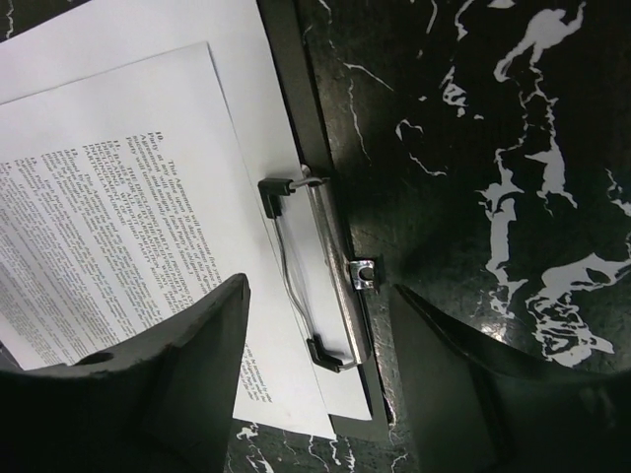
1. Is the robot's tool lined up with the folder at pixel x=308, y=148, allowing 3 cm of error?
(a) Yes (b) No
b
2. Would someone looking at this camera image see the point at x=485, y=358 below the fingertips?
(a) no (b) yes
b
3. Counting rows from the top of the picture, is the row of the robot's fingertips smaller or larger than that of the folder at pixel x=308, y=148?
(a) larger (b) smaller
a
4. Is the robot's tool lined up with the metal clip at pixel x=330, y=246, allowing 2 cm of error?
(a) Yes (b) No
a
